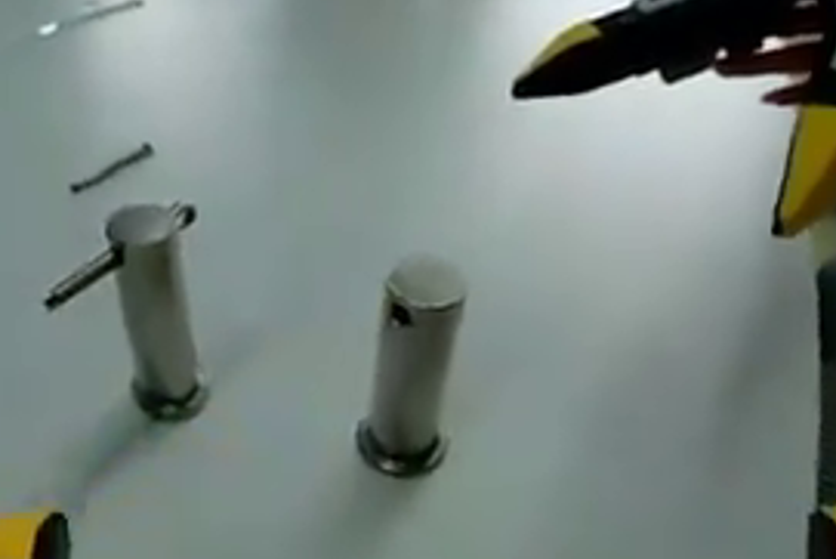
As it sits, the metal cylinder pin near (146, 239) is 66 millimetres tall.
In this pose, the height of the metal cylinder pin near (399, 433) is 65 millimetres.
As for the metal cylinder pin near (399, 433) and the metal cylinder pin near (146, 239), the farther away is the metal cylinder pin near (399, 433).
